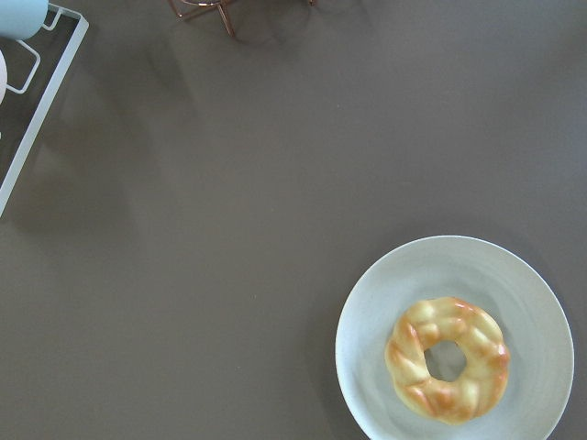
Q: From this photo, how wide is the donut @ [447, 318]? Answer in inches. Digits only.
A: 3.8
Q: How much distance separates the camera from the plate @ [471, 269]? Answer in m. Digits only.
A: 0.375
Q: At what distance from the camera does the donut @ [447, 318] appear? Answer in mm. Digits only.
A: 356
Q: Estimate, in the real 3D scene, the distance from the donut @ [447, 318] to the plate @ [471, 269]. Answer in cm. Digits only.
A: 5.2
